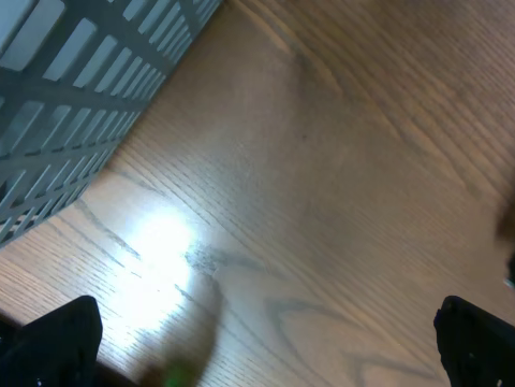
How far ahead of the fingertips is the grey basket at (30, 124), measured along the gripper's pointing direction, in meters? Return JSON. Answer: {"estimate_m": 0.07}
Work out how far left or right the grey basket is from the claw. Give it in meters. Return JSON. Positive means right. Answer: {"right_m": -0.10}
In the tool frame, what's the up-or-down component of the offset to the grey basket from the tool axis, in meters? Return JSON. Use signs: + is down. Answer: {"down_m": -0.04}
